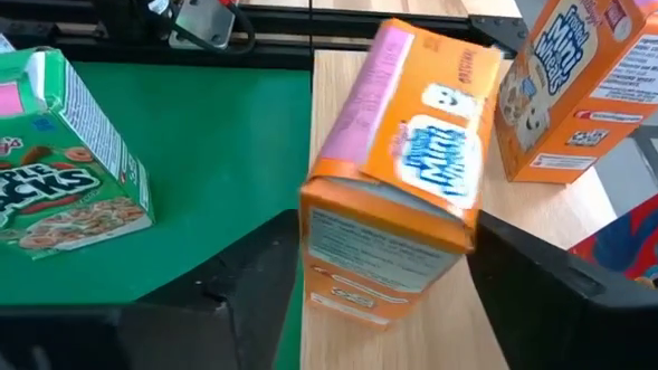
Q1. A puck slides from the red box at 654,245 horizontally toward the right border of the image. Will it go over the image's central vertical line?
A1. no

Q2. What sign is the orange box at 619,45's horizontal offset from centre if leftward counts as positive, positive or negative?
A2. negative

Q3. Moving the green cereal box at 75,202 the greatest distance sideways to touch a side border, which border, right or left, would it touch?
A3. right

